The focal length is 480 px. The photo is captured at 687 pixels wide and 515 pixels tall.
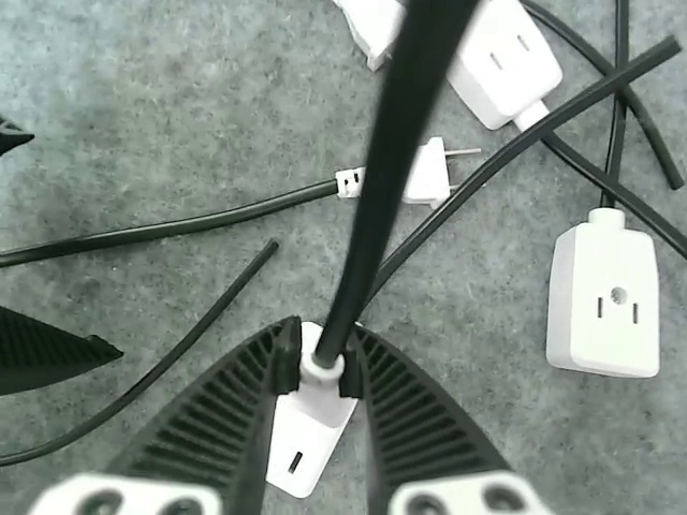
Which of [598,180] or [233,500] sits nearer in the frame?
[233,500]

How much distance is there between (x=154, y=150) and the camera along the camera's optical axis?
17.6 centimetres

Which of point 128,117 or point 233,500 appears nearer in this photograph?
point 233,500

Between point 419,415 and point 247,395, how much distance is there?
3.5 cm

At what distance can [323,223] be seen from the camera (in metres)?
0.18

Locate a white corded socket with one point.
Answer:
[306,412]

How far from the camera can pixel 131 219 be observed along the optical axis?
0.17 meters

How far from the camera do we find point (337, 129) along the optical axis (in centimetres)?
18.1

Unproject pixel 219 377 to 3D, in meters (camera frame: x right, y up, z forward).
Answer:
(-0.028, -0.025, 0.102)

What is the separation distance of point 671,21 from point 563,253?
0.359 feet

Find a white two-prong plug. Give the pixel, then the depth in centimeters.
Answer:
(429, 173), 16.8 centimeters

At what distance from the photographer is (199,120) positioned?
17.8 cm

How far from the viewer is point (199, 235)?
17.4cm

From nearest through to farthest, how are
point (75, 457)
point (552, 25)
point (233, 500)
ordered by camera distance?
point (233, 500), point (75, 457), point (552, 25)

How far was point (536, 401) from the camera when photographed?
0.17m

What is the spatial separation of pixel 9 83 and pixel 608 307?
0.22 m

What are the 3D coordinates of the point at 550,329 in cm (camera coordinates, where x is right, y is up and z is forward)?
(6.9, -2.5, 17.2)

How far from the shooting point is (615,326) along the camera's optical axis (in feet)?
0.52

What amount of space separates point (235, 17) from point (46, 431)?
0.16 meters
